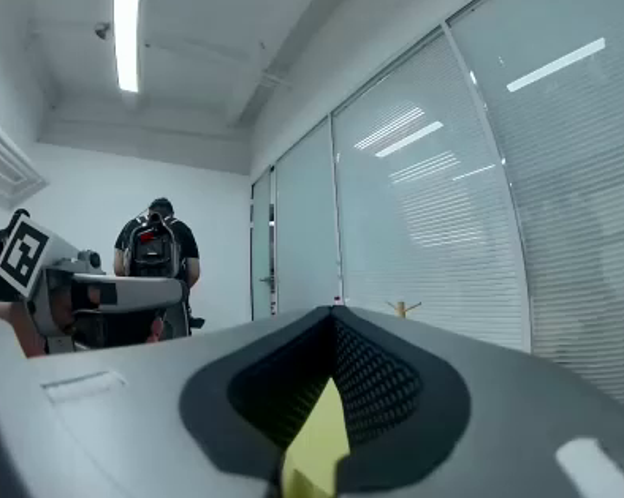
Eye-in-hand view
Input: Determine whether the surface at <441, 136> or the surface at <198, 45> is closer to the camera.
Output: surface at <441, 136>
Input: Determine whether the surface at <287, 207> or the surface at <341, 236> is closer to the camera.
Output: surface at <341, 236>
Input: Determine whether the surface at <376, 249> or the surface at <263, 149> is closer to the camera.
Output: surface at <376, 249>
